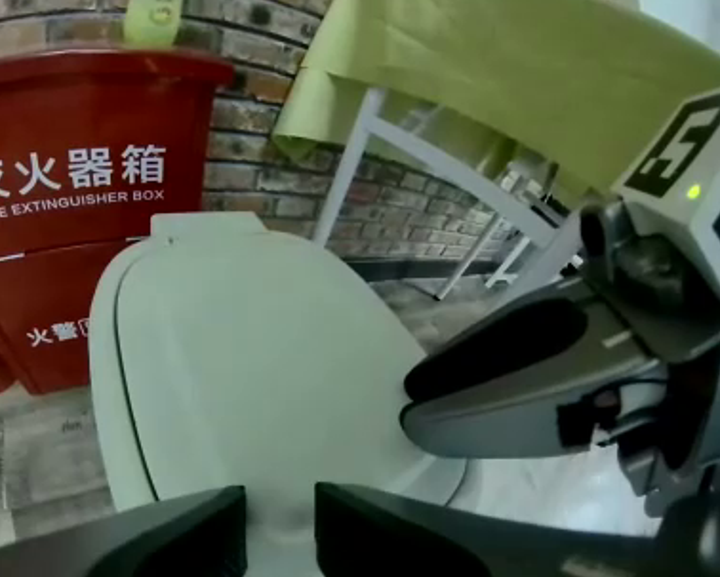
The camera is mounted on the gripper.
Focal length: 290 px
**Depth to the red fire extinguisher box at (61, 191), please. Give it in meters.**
approximately 0.199 m

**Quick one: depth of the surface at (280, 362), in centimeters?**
approximately 13.5 cm

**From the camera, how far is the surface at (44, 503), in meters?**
approximately 0.183 m

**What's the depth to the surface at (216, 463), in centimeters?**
approximately 9.0 cm

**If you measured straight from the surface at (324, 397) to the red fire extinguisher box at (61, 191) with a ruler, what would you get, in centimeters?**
approximately 34.0 cm

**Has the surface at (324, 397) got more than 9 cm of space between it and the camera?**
yes

